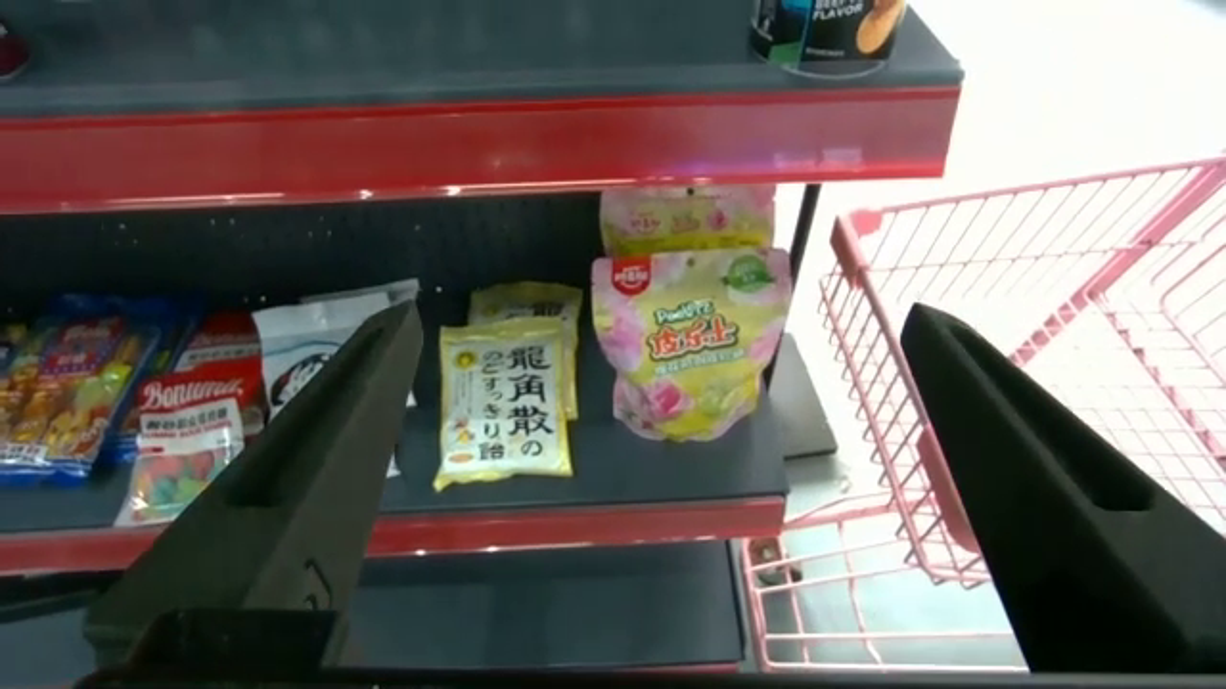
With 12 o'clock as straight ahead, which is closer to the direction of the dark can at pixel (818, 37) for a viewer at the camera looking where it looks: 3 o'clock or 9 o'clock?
3 o'clock.
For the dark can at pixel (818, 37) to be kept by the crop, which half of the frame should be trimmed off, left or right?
Left.
